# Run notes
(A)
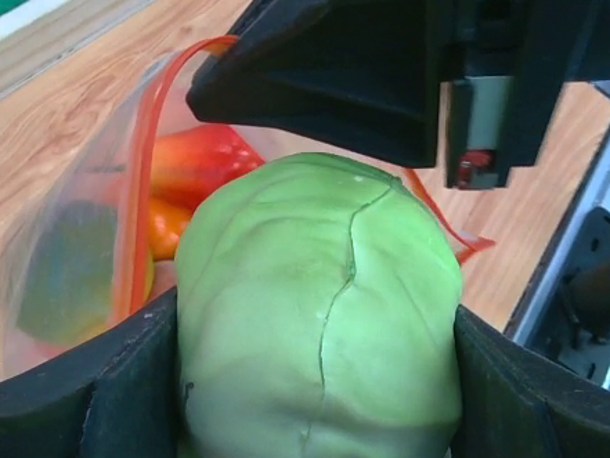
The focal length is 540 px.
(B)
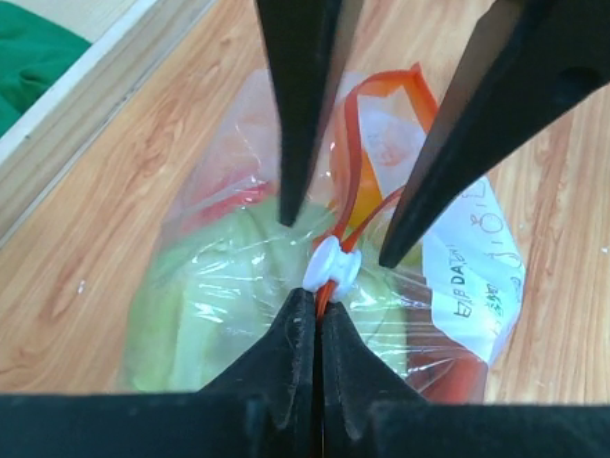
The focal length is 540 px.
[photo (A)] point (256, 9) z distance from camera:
148mm
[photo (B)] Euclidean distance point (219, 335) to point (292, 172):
51mm
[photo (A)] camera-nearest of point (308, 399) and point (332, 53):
point (308, 399)
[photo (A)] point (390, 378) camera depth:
102mm
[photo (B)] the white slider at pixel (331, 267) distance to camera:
136mm
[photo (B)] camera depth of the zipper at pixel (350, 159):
182mm
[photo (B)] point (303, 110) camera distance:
117mm
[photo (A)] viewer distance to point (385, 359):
103mm
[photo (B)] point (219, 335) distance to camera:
150mm
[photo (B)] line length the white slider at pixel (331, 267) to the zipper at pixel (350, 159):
57mm
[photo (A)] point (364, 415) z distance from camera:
98mm
